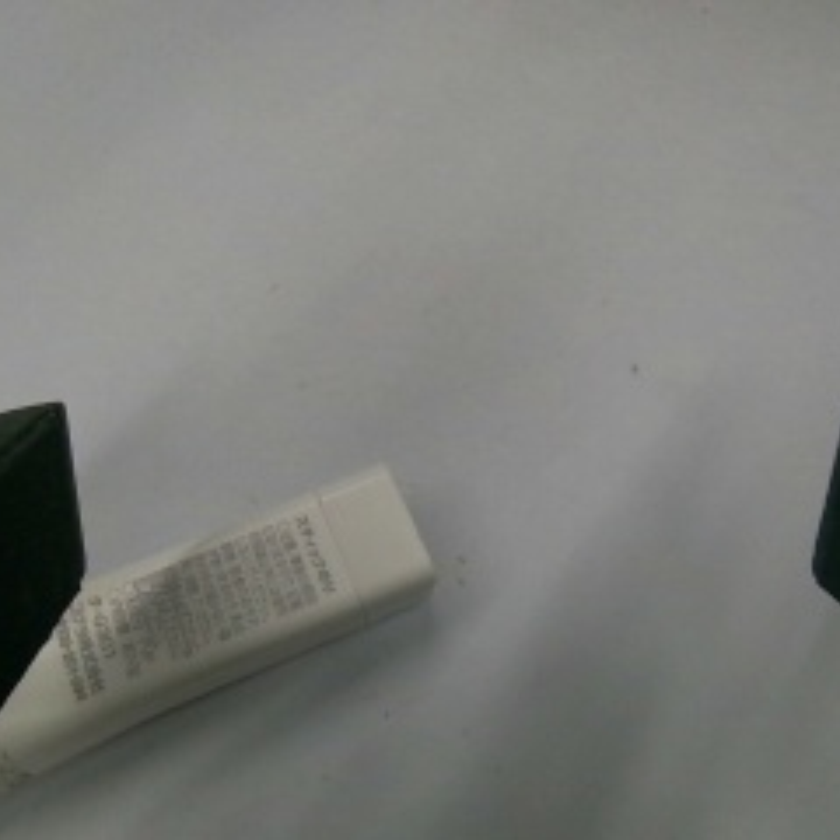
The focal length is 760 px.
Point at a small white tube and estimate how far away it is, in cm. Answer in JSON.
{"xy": [204, 614], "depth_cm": 10.8}
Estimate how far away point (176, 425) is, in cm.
14.2
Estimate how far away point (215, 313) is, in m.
0.150
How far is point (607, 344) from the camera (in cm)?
14.5
